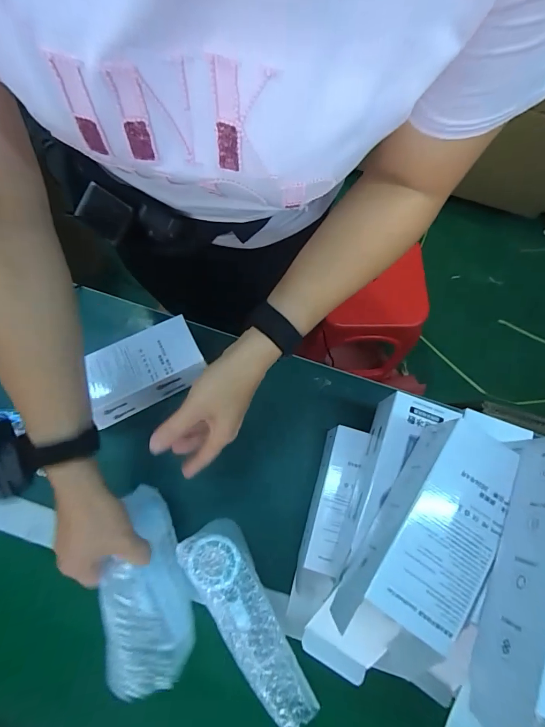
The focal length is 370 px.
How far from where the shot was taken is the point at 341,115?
19.1cm

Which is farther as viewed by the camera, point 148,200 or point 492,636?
point 148,200

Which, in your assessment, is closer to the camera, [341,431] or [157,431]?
[157,431]

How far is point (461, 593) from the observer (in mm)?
272

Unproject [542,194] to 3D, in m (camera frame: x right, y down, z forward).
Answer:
(0.894, -0.560, 1.230)

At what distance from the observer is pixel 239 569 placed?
404 millimetres

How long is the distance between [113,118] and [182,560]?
40.5 centimetres

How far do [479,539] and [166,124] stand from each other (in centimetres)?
35.0

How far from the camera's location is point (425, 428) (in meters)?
0.377

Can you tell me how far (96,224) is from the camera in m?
0.394

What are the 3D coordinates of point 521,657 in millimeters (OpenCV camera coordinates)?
(147, 173, 219)

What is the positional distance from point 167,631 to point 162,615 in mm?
17

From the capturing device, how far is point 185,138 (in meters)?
0.207

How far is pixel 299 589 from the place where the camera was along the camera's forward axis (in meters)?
0.449

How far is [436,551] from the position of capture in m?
0.282

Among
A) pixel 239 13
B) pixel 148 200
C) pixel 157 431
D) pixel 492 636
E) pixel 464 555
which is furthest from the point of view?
pixel 148 200

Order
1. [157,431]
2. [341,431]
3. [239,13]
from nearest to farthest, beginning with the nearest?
[239,13]
[157,431]
[341,431]

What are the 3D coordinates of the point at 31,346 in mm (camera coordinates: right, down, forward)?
(-201, -14, 309)

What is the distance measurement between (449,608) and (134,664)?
32.4 cm

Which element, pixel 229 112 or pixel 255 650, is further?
pixel 255 650

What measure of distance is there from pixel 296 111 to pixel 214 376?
22.4 cm

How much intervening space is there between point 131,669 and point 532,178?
63.30 inches

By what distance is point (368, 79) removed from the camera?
7.01 inches
